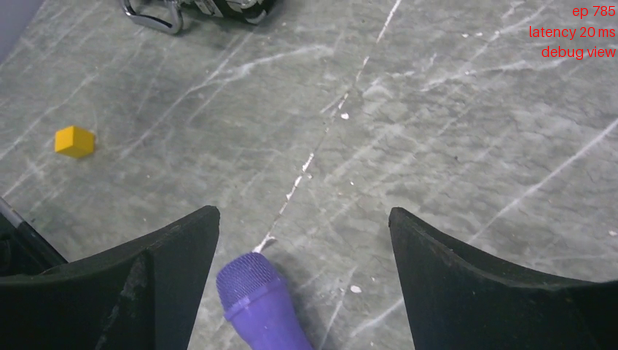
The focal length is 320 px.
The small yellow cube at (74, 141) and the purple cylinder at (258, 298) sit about 0.280 m from each other.
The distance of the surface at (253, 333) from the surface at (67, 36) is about 0.473 m.
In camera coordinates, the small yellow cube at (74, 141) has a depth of 0.336 m.
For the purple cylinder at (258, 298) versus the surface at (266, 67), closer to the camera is the purple cylinder at (258, 298).
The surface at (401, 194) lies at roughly 0.246 m from the camera.
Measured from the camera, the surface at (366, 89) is 0.279 m away.
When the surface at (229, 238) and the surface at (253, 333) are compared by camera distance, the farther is the surface at (229, 238).
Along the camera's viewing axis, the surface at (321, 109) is 0.286 m out.
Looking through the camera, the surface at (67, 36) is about 0.428 m away.
